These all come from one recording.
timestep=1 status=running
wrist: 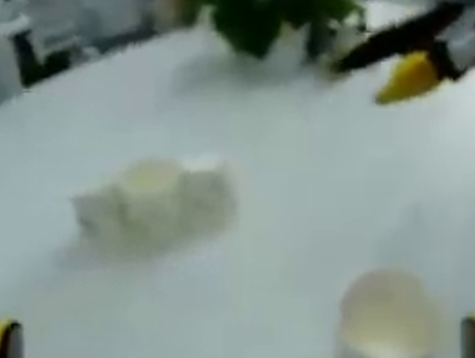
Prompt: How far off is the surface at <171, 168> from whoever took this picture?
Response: 0.422m.

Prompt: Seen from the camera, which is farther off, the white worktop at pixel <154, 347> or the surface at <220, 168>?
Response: The surface at <220, 168>.

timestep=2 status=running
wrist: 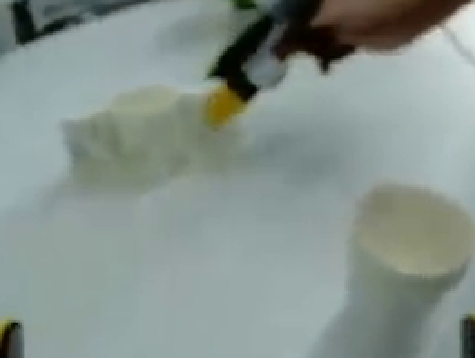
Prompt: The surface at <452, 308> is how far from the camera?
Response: 0.257m.

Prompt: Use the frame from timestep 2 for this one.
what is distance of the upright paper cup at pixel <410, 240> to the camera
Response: 0.196m.

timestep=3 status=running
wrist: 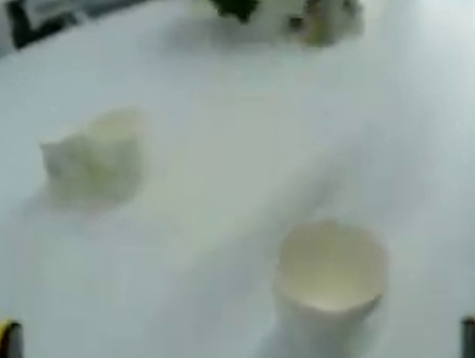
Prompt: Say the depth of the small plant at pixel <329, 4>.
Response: 0.758m.

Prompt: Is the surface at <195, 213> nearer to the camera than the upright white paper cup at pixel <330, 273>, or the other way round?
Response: The upright white paper cup at pixel <330, 273>.

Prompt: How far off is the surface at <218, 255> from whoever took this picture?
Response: 0.361m.

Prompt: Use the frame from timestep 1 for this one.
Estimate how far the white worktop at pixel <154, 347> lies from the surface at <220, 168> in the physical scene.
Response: 0.198m.

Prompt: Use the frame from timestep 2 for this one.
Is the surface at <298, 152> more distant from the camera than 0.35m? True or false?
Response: True.

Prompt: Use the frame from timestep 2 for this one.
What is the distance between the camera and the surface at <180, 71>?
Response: 0.663m.

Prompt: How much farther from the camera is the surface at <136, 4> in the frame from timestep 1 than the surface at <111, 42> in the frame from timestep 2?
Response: 1.944m.

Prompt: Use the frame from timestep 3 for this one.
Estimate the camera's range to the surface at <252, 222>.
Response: 0.394m.

